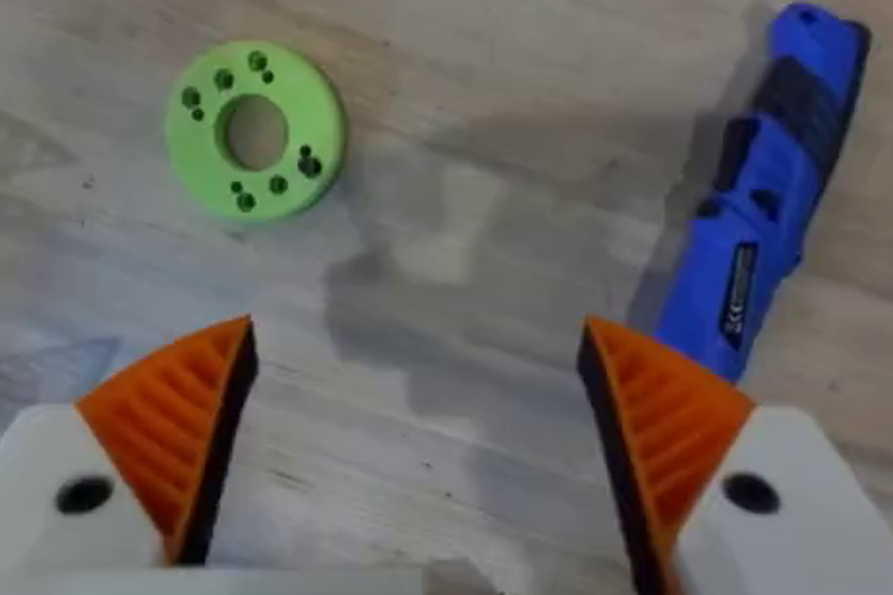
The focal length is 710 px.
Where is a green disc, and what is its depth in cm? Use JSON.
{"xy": [258, 128], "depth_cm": 36.6}
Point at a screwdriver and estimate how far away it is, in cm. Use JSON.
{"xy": [764, 194], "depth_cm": 33.9}
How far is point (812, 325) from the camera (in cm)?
38.0
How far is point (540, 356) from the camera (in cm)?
38.9
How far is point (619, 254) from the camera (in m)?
0.376
